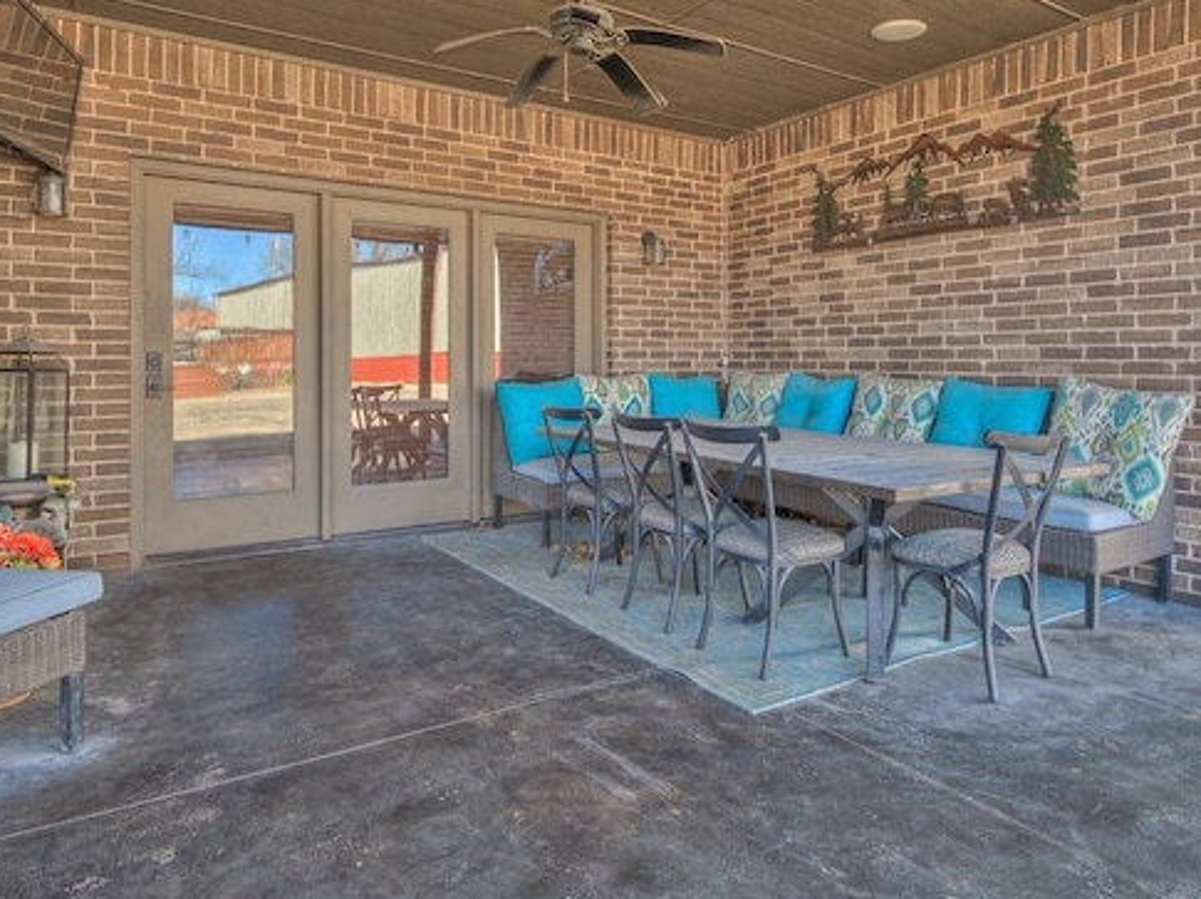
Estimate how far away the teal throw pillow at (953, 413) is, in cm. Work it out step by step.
Opposite edges: (956, 378), (956, 446)
Real span ≈ 35.8 cm
Apparent span = 446 - 378 = 68 px
Focal length ≈ 850 px
Depth = focal length × real span / apparent span = 850 × 35.8 / 68 = 447.5 cm
